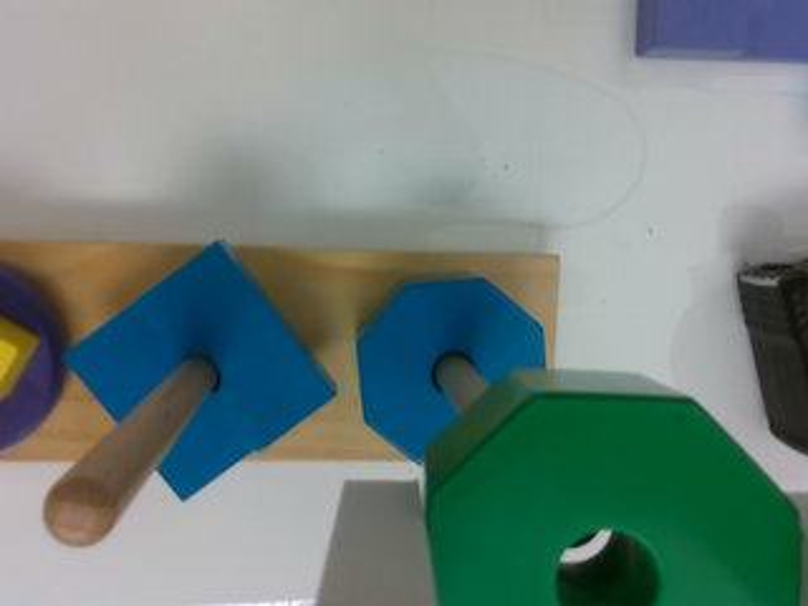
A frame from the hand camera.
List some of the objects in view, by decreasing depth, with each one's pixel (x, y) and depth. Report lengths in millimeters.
- wooden peg board: [324, 296], 311 mm
- black plastic object: [773, 299], 310 mm
- blue octagonal block: [427, 321], 286 mm
- purple round block: [39, 387], 286 mm
- yellow block: [18, 344], 269 mm
- blue square block: [210, 306], 266 mm

